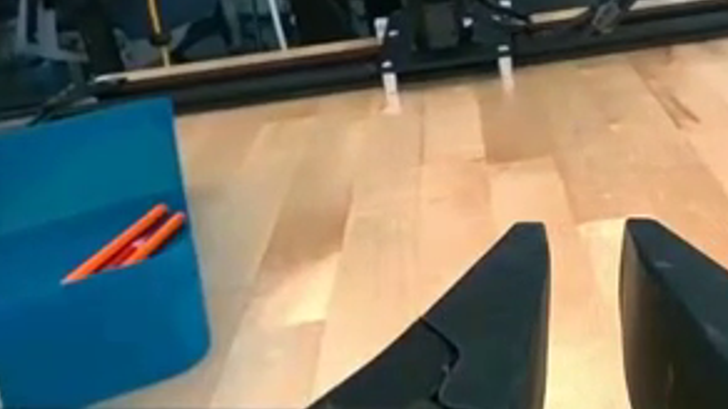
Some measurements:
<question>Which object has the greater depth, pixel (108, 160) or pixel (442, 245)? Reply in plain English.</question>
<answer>Between pixel (108, 160) and pixel (442, 245), the one lying at greater depth is pixel (108, 160).</answer>
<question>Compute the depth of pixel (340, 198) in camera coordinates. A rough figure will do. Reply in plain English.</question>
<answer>Looking through the camera, pixel (340, 198) is about 56 cm away.</answer>
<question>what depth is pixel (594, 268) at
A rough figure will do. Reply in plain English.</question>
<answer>From the viewpoint of this photo, pixel (594, 268) is 42 cm away.</answer>
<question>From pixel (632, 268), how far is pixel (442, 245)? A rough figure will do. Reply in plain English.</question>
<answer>The distance from pixel (632, 268) to pixel (442, 245) is 39 cm.</answer>
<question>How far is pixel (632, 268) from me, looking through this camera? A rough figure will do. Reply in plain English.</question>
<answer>Pixel (632, 268) sits 9 cm from the camera.</answer>
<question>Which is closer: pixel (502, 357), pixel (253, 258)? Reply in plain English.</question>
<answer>Of pixel (253, 258) and pixel (502, 357), the one nearer the lens is pixel (502, 357).</answer>
